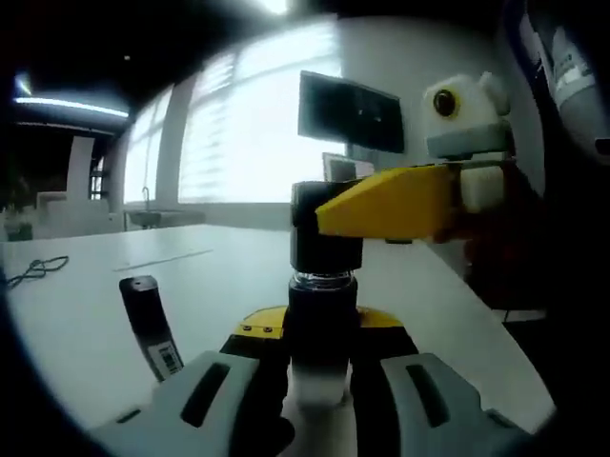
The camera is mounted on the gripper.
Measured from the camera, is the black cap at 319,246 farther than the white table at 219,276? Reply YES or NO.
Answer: NO
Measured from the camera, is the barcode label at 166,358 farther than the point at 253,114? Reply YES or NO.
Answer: NO
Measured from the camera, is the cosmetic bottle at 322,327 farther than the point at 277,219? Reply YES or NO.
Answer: NO
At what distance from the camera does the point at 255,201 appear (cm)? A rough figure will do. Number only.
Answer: 151
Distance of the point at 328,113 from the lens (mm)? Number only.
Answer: 889
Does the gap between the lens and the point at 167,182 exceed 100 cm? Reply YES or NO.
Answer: YES
